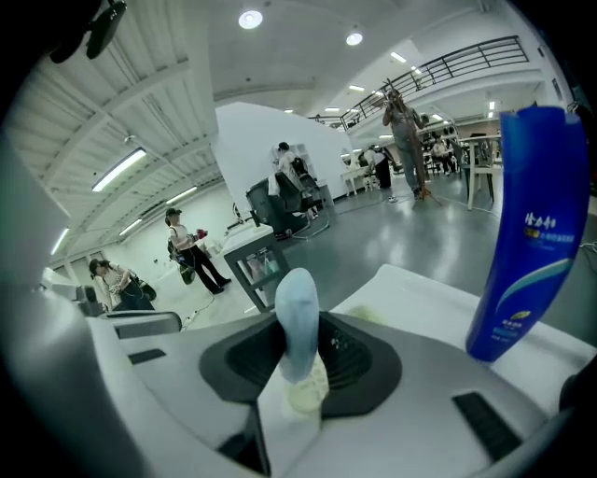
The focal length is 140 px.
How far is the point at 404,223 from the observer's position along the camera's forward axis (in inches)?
52.66

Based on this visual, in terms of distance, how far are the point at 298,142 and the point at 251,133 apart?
47.12 inches

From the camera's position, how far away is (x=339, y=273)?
1.034 metres

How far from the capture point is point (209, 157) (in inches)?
114.29

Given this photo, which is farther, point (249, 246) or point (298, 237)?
point (298, 237)

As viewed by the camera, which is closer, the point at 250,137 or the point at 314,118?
the point at 250,137

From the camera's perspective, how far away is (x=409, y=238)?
1.073 meters

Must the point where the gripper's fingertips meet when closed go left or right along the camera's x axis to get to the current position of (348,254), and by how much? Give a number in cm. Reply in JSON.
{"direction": "right", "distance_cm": 42.8}

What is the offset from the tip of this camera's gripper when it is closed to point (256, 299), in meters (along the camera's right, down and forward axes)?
(-0.343, 0.404, 0.916)

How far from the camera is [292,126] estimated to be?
9.923ft

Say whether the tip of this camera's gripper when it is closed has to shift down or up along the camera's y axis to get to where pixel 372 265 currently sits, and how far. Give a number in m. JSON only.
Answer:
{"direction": "down", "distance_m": 0.132}

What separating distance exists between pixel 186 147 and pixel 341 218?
3.275 meters

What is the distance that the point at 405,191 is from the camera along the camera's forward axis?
2.421 meters

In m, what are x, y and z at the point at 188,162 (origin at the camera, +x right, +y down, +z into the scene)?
(-2.732, -1.881, 2.597)

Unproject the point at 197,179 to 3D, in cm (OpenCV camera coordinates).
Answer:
(-294.5, -171.7, 324.0)

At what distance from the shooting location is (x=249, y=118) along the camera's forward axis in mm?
2506

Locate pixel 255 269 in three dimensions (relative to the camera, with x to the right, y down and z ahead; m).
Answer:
(-0.406, 0.250, 1.173)

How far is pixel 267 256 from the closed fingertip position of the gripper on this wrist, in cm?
107.5

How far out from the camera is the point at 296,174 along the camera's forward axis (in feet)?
8.053

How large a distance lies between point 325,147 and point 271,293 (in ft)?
13.146

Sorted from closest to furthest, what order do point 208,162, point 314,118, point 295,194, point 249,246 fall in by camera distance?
point 249,246
point 295,194
point 208,162
point 314,118

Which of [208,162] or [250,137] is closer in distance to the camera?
[250,137]

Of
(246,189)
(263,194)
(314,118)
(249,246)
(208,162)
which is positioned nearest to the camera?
(249,246)

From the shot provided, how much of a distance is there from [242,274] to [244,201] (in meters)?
1.892

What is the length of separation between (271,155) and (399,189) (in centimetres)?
299.1

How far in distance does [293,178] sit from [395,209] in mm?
1764

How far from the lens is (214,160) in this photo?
10.319ft
